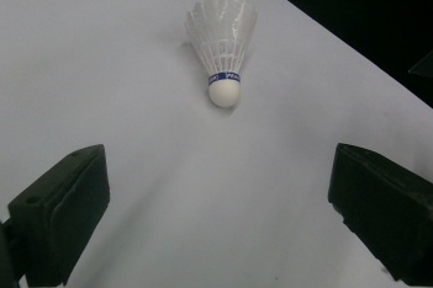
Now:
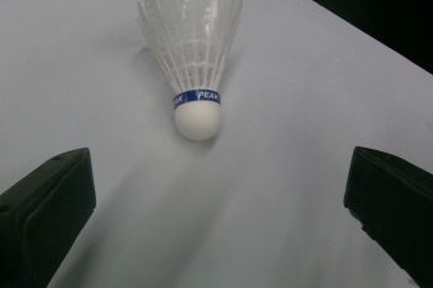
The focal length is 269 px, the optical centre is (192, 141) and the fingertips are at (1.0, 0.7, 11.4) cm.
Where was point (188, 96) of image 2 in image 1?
[219, 76]
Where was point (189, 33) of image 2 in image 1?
[223, 35]
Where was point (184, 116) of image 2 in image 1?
[216, 89]
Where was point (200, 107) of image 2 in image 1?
[227, 84]
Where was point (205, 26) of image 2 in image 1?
[233, 31]
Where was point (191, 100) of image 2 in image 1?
[222, 78]
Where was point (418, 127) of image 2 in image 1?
[377, 116]
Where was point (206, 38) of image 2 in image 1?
[234, 39]
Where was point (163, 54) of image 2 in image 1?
[203, 48]
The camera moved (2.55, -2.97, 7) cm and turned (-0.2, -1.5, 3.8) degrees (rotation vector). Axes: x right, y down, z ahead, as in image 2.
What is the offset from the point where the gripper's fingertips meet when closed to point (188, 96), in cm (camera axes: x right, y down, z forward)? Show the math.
Same point in image 1: (219, 76)
Lens distortion: small
Without the rotation = (219, 76) rotated by (0.2, 1.5, -3.8) degrees = (222, 73)
Parallax in x = 222 - 188 = 34 px
Pixels from centre = 222 - 192 = 30 px
Depth = (focal length * move right - pixels from centre * move ahead) / parallax = (269 * 2.55 - 30 * 7) / 34 = (685.95 - 210) / 34 = 475.95 / 34 = 14.0 cm
Right of the camera = (x - centre x) * depth / focal length = (188 - 192) * 14.0 / 269 = -0.2 cm
Down from the camera = (y - centre y) * depth / focal length = (96 - 141) * 14.0 / 269 = -2.3 cm
Offset = (right, down, depth) - fingertips = (-0.2, -2.3, 14.0) - (1.0, 0.7, 11.4) = (-1.2, -3.0, 2.6) cm
Is that point where the fingertips would close? no
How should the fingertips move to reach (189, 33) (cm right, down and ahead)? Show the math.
Same point in image 1: (223, 35)
Lens distortion: small
Without the rotation = (223, 35) rotated by (0.2, 1.5, -3.8) degrees = (223, 32)
Parallax in x = 223 - 189 = 34 px
Pixels from centre = 223 - 192 = 31 px
Depth = (focal length * move right - pixels from centre * move ahead) / parallax = (269 * 2.55 - 31 * 7) / 34 = (685.95 - 217) / 34 = 468.95 / 34 = 13.8 cm
Right of the camera = (x - centre x) * depth / focal length = (189 - 192) * 13.8 / 269 = -0.2 cm
Down from the camera = (y - centre y) * depth / focal length = (33 - 141) * 13.8 / 269 = -5.5 cm
Offset = (right, down, depth) - fingertips = (-0.2, -5.5, 13.8) - (1.0, 0.7, 11.4) = (-1.2, -6.2, 2.4) cm
Is that point where the fingertips would close? no
